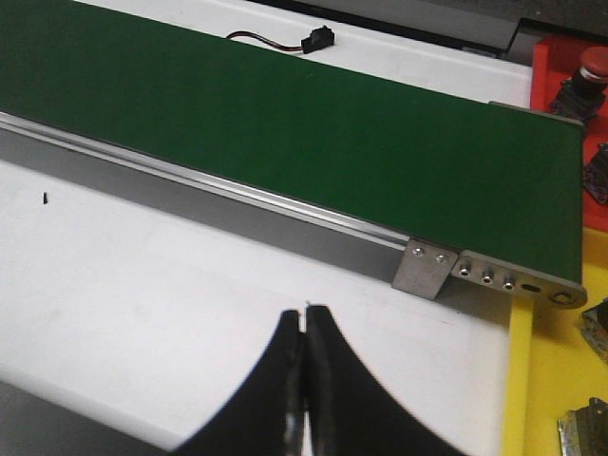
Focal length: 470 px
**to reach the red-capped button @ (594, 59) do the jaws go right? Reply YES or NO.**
YES

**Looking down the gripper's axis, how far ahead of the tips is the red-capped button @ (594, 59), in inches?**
That'd be 13.4in.

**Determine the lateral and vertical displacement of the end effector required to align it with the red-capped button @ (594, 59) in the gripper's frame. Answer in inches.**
Shift 9.9in right and 2.2in up.

